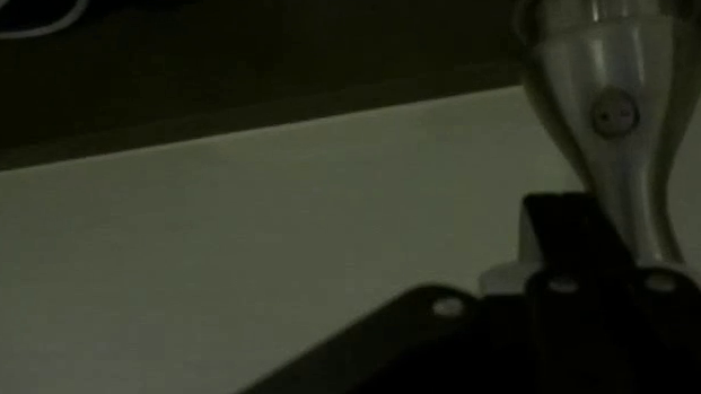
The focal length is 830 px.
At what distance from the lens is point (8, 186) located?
0.448m

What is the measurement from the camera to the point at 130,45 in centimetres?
41.8

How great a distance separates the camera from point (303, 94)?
372mm

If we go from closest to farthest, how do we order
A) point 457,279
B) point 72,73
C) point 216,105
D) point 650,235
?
point 650,235 < point 457,279 < point 216,105 < point 72,73

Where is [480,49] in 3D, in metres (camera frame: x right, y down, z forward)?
(0.054, -0.061, 0.338)

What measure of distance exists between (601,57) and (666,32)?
19 millimetres

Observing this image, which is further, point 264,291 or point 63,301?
point 63,301

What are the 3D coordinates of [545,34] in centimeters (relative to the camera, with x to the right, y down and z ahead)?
(5.0, -4.1, 20.6)

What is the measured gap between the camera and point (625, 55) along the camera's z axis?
7.59 inches

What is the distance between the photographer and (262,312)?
0.355 metres

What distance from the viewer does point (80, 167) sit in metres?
0.431

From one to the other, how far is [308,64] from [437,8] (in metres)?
0.064

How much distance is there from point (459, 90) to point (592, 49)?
0.152m

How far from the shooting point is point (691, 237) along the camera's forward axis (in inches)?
11.32

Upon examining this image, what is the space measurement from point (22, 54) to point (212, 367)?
205 millimetres

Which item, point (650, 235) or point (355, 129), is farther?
point (355, 129)

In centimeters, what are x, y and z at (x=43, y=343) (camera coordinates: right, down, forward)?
(-14.1, 6.8, 40.1)

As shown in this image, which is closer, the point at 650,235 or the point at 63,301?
the point at 650,235

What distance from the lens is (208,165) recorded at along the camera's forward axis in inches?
15.56

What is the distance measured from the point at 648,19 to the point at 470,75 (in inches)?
5.75

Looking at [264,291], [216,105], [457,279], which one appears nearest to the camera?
[457,279]

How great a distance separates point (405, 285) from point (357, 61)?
10.2cm

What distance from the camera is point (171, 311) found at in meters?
0.376
